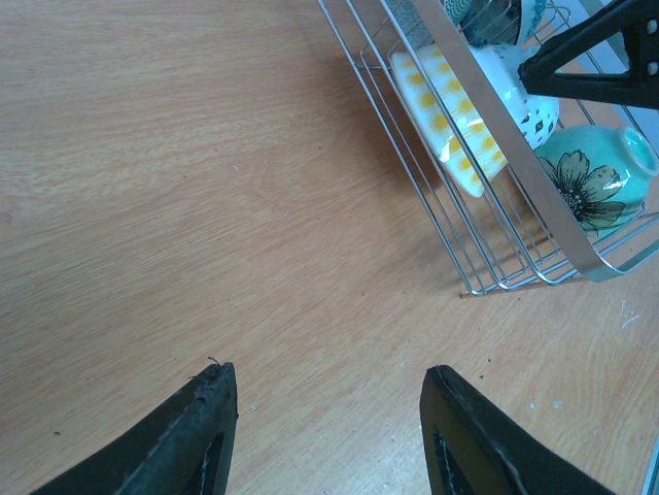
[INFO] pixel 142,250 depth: 206 millimeters
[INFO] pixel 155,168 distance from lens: 227 millimeters
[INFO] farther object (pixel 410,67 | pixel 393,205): pixel 393,205
